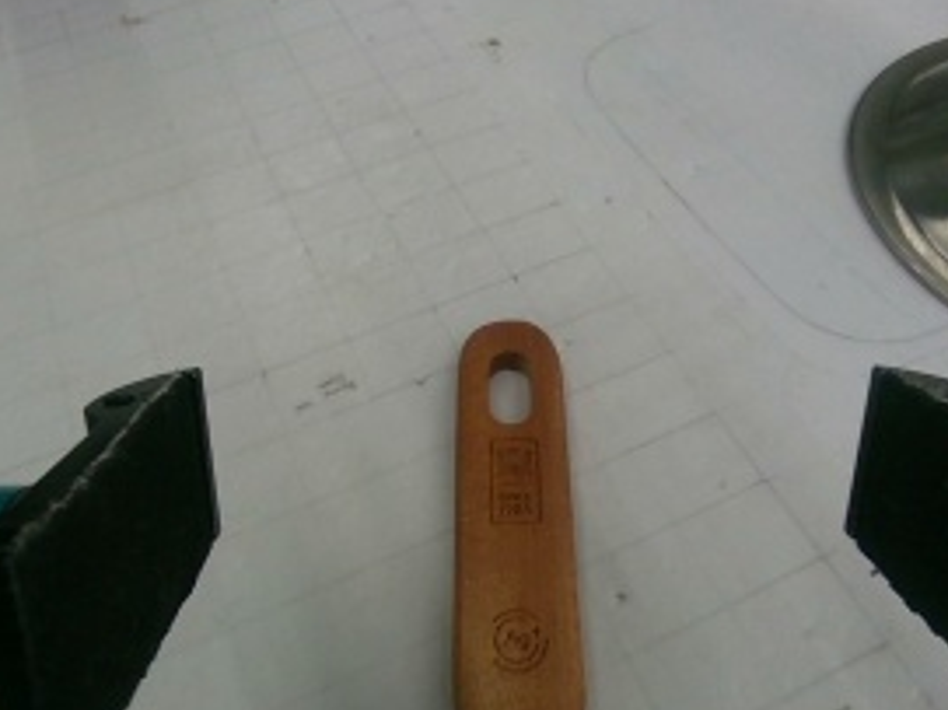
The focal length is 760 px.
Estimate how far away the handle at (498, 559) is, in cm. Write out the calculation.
Real size ~ 2.4 cm
Edges: (456, 559), (575, 559)
Apparent size = 575 - 456 = 119 px
Distance = focal length * real size / apparent size = 760 * 2.4 / 119 = 15.3 cm
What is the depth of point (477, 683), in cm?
14.0
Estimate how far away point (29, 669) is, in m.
0.06
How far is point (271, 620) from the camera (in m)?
0.16
